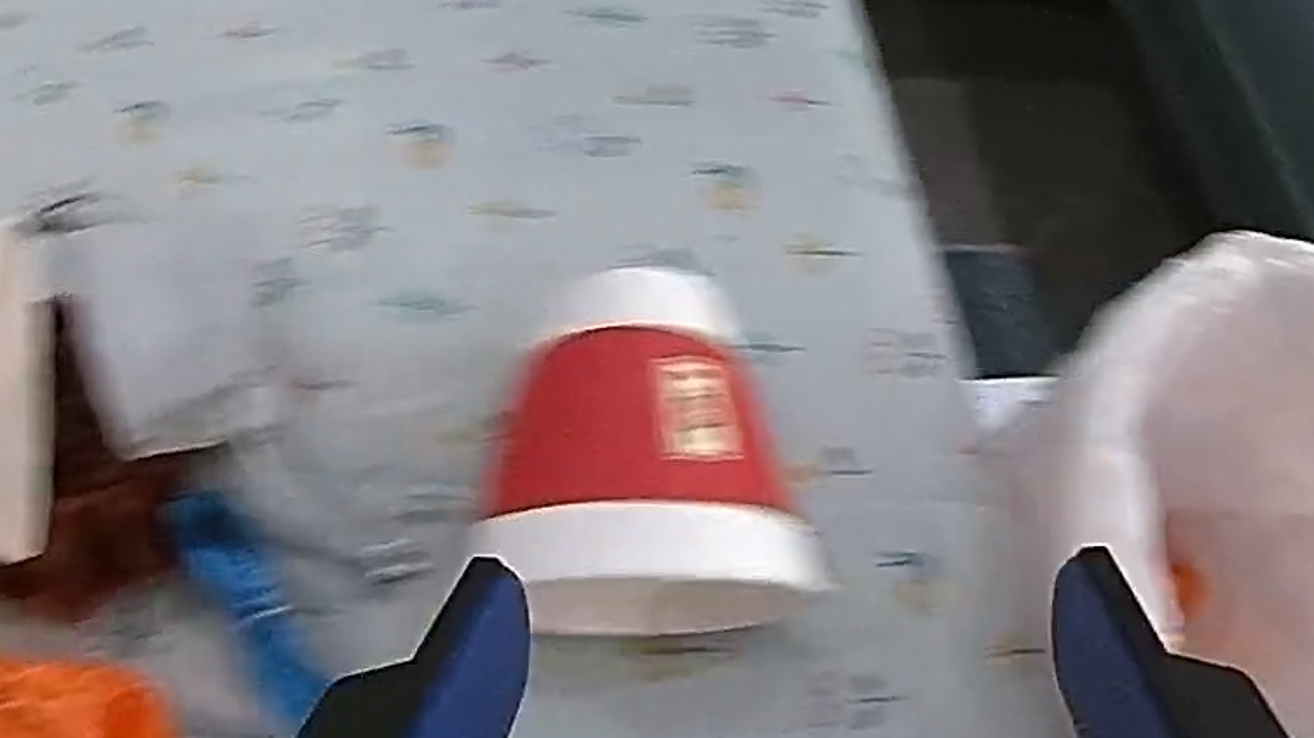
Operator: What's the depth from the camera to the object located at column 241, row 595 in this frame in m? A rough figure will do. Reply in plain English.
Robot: Seen from the camera, the object located at column 241, row 595 lies at a depth of 0.22 m.
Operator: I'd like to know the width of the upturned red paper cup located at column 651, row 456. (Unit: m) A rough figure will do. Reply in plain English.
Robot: A grasp on the upturned red paper cup located at column 651, row 456 requires a jaw opening of about 0.08 m.
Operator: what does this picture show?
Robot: a blurry view of a red and white cup on a pale patterned surface, with two dark blue gripper tips at the bottom and other items to either side.
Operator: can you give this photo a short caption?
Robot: a gripper closing in on a red and white cup.
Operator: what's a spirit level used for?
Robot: it's used to check whether a surface is perfectly horizontal or vertical.
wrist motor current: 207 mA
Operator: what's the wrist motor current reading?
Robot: 207 mA
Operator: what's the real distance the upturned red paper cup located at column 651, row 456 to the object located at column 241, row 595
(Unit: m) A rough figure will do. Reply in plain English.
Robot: As the crow flies, the upturned red paper cup located at column 651, row 456 to the object located at column 241, row 595 is 0.11 m.
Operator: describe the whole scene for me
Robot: a red and white cup with a gold-coloured label sits in the middle of a pale surface dotted with small coloured marks. on the left are blurred white, brown, blue and orange things, and on the right there's a pale pinkish object near a dark area past the surface's edge. two dark blue gripper tips poke in from the bottom.
